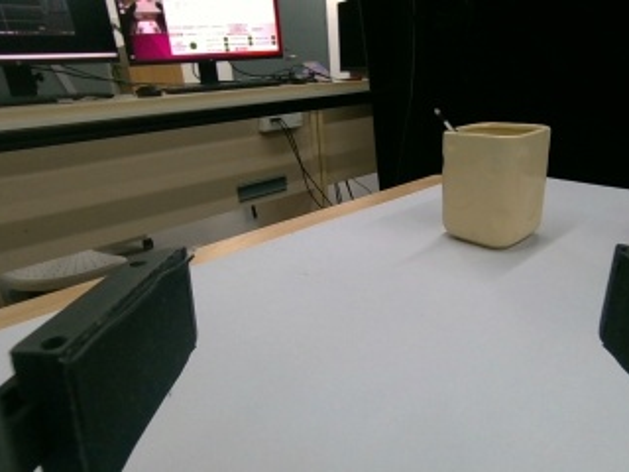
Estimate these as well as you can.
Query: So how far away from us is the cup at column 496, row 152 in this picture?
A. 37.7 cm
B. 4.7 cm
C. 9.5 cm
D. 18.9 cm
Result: A. 37.7 cm
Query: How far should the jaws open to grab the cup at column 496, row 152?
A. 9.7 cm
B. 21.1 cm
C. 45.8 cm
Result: A. 9.7 cm
